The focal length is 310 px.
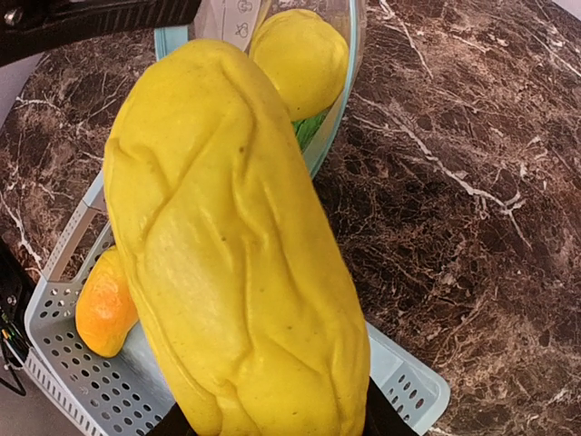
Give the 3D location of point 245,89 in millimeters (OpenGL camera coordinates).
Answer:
(-7, 24, -54)

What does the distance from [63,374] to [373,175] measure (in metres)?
0.33

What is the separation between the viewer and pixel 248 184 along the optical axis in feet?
0.16

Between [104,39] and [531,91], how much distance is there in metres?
0.56

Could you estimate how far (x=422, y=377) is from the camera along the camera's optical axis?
0.17 metres

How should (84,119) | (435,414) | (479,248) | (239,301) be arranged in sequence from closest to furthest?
(239,301), (435,414), (479,248), (84,119)

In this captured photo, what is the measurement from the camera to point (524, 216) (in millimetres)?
237

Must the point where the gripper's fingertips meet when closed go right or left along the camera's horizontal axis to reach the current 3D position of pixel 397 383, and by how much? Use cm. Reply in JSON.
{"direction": "right", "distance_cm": 8.8}

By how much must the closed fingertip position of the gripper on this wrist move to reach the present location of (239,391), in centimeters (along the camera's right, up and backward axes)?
(-0.8, 2.2, 4.6)

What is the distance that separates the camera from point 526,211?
23.7 cm

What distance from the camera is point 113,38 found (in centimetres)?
34.9

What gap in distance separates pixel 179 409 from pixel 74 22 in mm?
118

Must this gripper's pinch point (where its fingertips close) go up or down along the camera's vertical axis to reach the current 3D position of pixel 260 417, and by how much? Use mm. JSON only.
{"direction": "up", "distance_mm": 16}

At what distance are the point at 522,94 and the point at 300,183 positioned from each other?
0.35 metres

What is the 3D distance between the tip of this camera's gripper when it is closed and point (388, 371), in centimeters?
18.1

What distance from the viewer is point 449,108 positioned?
0.26m

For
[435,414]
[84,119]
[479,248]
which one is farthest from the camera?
[84,119]

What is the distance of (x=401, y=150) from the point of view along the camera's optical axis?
0.27 metres

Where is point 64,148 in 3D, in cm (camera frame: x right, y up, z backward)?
(-28.4, 9.1, -32.9)

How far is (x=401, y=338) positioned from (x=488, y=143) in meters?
0.20

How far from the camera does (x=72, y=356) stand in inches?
8.77

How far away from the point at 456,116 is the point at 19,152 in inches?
22.71

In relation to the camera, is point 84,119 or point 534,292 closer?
point 534,292

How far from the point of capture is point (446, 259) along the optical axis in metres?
0.24

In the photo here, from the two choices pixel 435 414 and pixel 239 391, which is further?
pixel 435 414

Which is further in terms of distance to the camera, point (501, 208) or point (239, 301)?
point (501, 208)

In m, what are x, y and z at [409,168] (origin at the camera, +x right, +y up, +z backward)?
(0.115, 0.045, -0.261)
